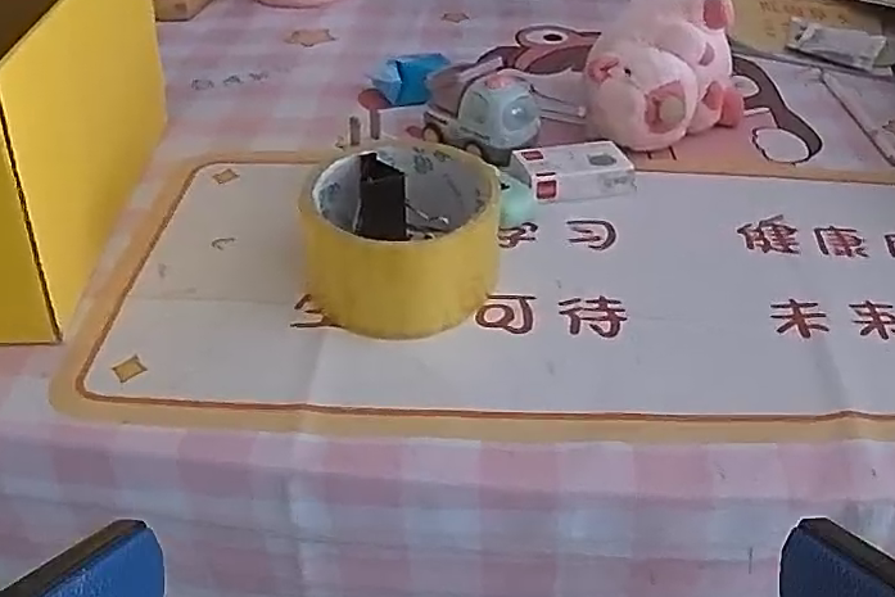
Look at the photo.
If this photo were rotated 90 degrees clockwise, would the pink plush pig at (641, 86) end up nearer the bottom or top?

Bottom

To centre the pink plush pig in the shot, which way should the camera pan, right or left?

Right

